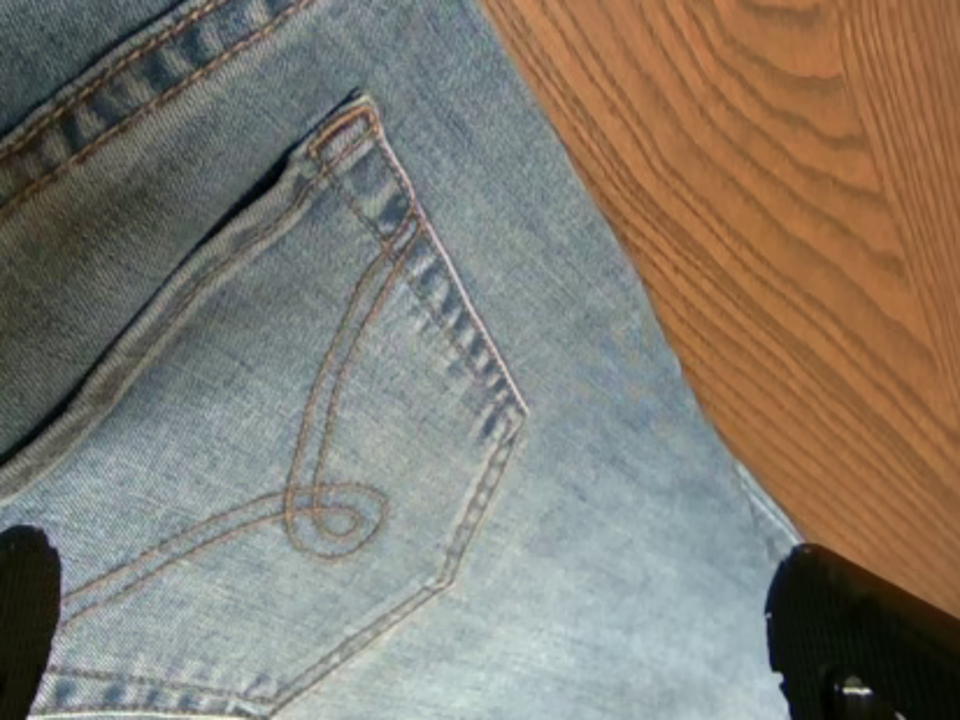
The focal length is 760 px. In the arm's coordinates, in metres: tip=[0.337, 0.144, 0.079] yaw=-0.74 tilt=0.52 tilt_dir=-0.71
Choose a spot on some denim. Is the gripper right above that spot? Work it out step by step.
Denim: at (154, 282)
Going straight down, the gripper lands at: (208, 304)
Gap right in the image ≈ -0.010 m
Gap up in the image ≈ 0.007 m
Image right, in the arm's axes = (cos(yaw), sin(yaw)) = (cos(-0.74), sin(-0.74)) = (0.738, -0.674)
Image up, in the arm's axes = (-sin(yaw), cos(yaw)) = (0.674, 0.738)
Move = gap right × image right + gap up × image up = -0.010 × (0.738, -0.674) + 0.007 × (0.674, 0.738) = (-0.003, 0.012) m
Target = tip + move = (0.337, 0.144) + (-0.003, 0.012) = (0.334, 0.156) m
Length of the move = √((-0.003)² + 0.012²) = 0.012 m
Lined up (within 0.02 m)? 0.012 < 0.02, so yes
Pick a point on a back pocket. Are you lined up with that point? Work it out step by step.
Back pocket: at (259, 477)
Going straight down, the gripper lands at: (208, 304)
Gap right in the image ≈ 0.008 m
Gap up in the image ≈ -0.051 m
Image right, in the arm's axes = (cos(yaw), sin(yaw)) = (cos(-0.74), sin(-0.74)) = (0.738, -0.674)
Image up, in the arm's axes = (-sin(yaw), cos(yaw)) = (0.674, 0.738)
Move = gap right × image right + gap up × image up = 0.008 × (0.738, -0.674) + (-0.051) × (0.674, 0.738) = (-0.028, -0.043) m
Target = tip + move = (0.337, 0.144) + (-0.028, -0.043) = (0.309, 0.101) m
Length of the move = √((-0.028)² + (-0.043)²) = 0.051 m
Lined up (within 0.02 m)? 0.051 ≥ 0.02, so no
